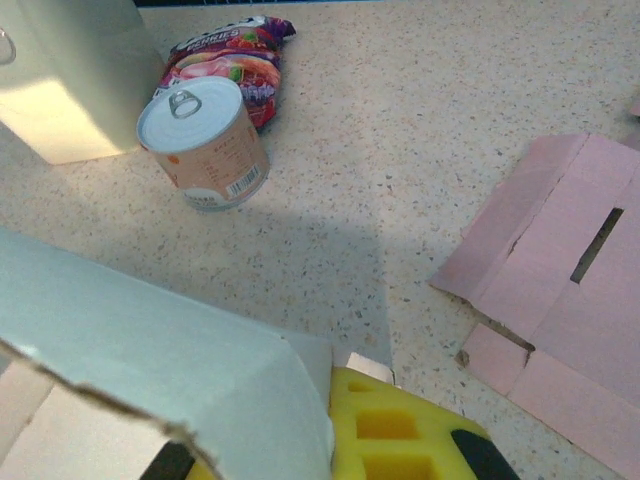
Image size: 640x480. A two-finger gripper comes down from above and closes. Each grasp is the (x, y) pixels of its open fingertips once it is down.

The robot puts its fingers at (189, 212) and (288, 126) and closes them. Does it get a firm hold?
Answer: No

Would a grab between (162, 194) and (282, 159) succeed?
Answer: No

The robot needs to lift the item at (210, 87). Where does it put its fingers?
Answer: [[159, 177], [260, 106]]

